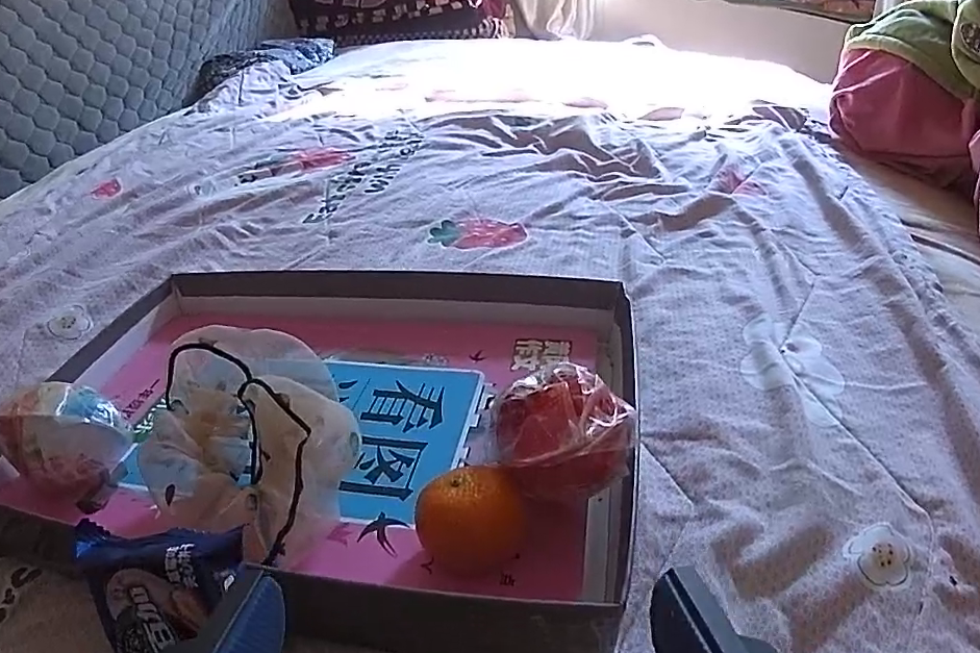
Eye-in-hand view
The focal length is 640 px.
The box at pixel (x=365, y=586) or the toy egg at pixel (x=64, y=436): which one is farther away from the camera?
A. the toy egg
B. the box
A
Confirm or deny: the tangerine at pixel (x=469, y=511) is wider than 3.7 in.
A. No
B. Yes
A
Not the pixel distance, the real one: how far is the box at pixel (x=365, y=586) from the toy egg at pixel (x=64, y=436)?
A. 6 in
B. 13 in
A
